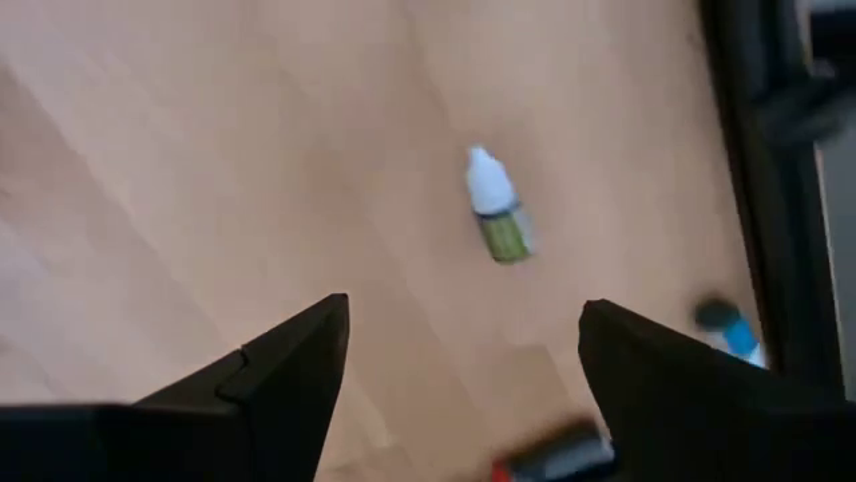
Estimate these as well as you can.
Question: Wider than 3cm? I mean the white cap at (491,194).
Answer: no

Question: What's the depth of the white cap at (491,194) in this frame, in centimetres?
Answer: 17.0cm

